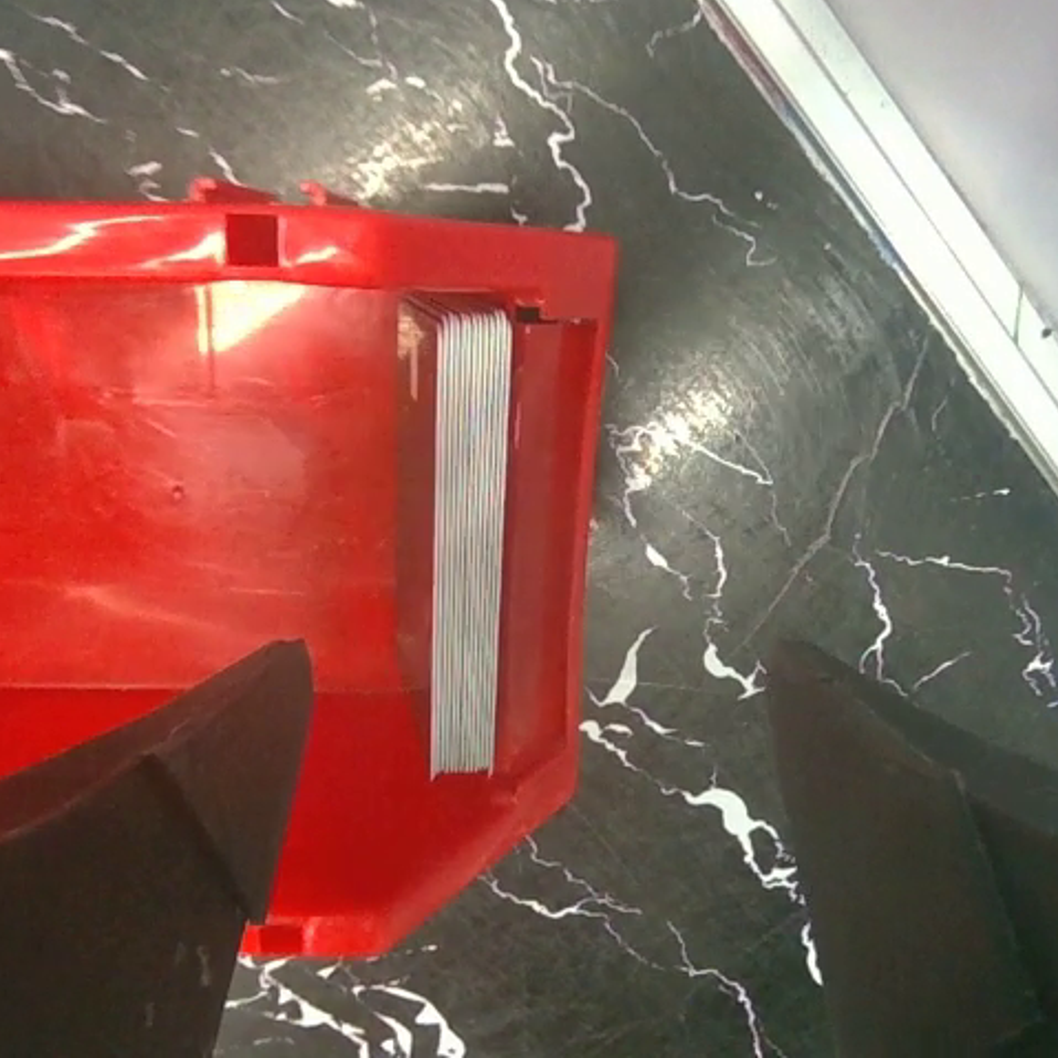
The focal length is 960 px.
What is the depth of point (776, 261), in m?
0.211
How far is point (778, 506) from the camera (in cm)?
22.8
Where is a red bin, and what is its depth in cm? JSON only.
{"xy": [51, 438], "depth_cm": 20.7}
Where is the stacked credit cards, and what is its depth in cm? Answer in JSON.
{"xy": [469, 542], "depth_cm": 16.3}
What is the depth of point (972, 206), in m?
0.252
